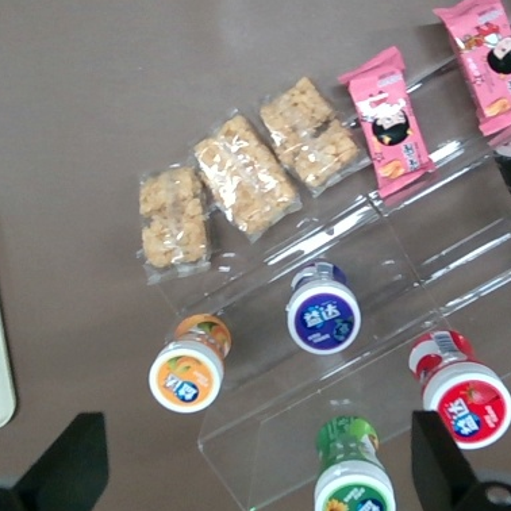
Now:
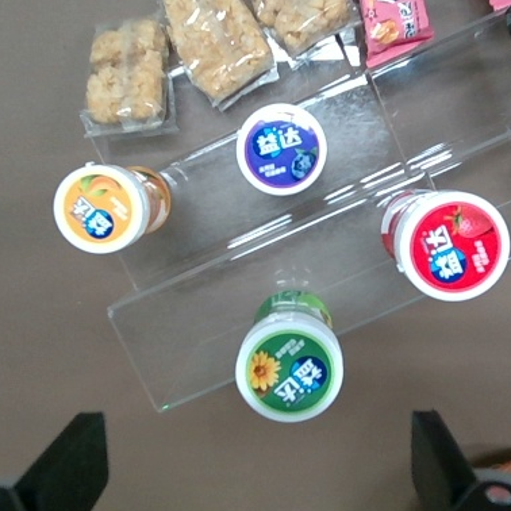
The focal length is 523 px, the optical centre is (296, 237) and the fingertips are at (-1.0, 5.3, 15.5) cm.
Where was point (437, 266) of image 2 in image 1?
[458, 427]
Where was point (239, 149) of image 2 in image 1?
[290, 322]
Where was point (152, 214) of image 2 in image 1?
[224, 369]
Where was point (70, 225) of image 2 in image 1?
[163, 394]
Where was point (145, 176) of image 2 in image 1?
[209, 329]
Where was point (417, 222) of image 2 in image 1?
[440, 396]
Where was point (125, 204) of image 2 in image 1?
[205, 375]
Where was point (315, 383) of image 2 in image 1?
out of view
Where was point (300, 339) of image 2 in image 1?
[361, 488]
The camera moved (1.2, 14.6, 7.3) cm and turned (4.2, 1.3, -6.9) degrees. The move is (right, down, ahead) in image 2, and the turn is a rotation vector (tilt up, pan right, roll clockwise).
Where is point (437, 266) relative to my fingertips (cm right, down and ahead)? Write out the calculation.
Same point in image 1: (458, 427)
Lens distortion: small
Corrected for the turn = (458, 427) rotated by (-4.2, -1.3, 6.9) degrees = (423, 488)
Disparity in y = 488 - 266 = 222 px
Pixels from centre = 488 - 237 = 251 px
Depth = (focal length * move down - pixels from centre * move ahead) / disparity = (523 * 14.6 - 251 * 7.3) / 222 = (7635.8 - 1832.3) / 222 = 5803.5 / 222 = 26.1 cm
Right of the camera = (x - centre x) * depth / focal length = (437 - 296) * 26.1 / 523 = 7.0 cm
Down from the camera = (y - centre y) * depth / focal length = (266 - 237) * 26.1 / 523 = 1.4 cm
Offset = (right, down, depth) - fingertips = (7.0, 1.4, 26.1) - (-1.0, 5.3, 15.5) = (8.0, -3.9, 10.6) cm
Between the fingers? no
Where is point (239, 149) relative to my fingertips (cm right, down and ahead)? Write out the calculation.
Same point in image 1: (290, 322)
Lens distortion: small
Corrected for the turn = (290, 322) rotated by (-4.2, -1.3, 6.9) degrees = (265, 360)
Disparity in y = 360 - 149 = 211 px
Pixels from centre = 360 - 237 = 123 px
Depth = (focal length * move down - pixels from centre * move ahead) / disparity = (523 * 14.6 - 123 * 7.3) / 211 = (7635.8 - 897.9) / 211 = 6737.9 / 211 = 31.9 cm
Right of the camera = (x - centre x) * depth / focal length = (239 - 296) * 31.9 / 523 = -3.5 cm
Down from the camera = (y - centre y) * depth / focal length = (149 - 237) * 31.9 / 523 = -5.4 cm
Offset = (right, down, depth) - fingertips = (-3.5, -5.4, 31.9) - (-1.0, 5.3, 15.5) = (-2.5, -10.7, 16.4) cm
Between the fingers? no
